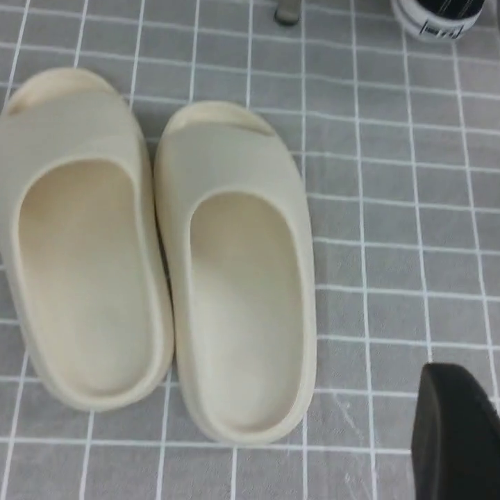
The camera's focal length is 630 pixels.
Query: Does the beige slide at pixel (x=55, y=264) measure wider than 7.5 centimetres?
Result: yes
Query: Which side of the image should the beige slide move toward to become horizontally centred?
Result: right
